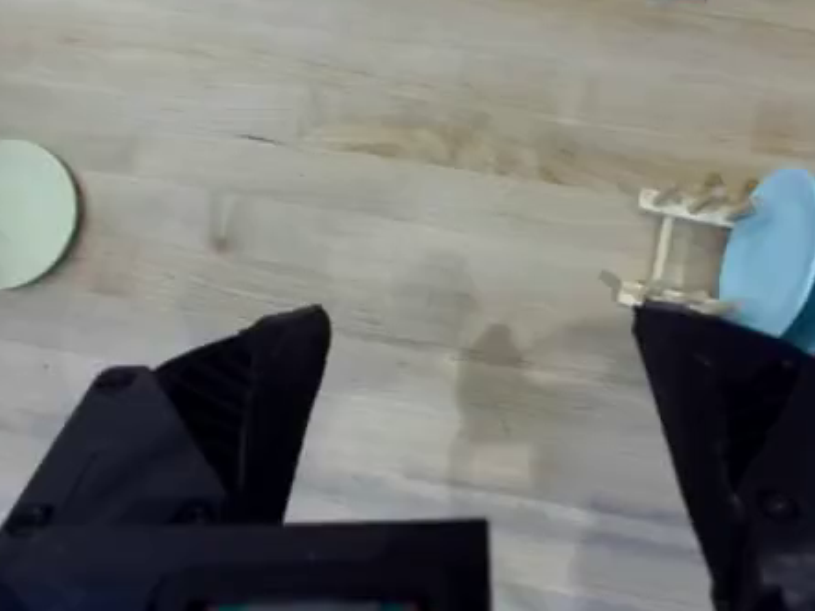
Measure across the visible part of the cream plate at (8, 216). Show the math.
Actual span ≈ 11.6 cm
Edges: (3, 140), (3, 289)
Span in pixels = 289 − 140 = 149 px
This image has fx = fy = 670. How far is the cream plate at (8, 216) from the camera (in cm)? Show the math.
Depth = focal length × actual span / span in pixels = 670 × 11.6 / 149 = 52.2 cm
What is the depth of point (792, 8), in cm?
50.2
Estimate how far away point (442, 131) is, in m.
0.505
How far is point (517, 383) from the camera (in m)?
0.479
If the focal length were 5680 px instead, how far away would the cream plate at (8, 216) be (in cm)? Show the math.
Depth = focal length × actual span / span in pixels = 5680 × 11.6 / 149 = 442.2 cm
